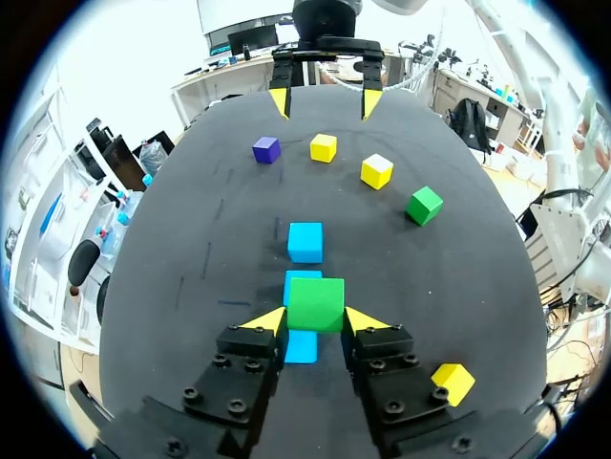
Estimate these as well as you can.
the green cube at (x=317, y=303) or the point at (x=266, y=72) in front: the green cube at (x=317, y=303)
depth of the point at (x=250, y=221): 9.3 inches
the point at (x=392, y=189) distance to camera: 9.9 inches
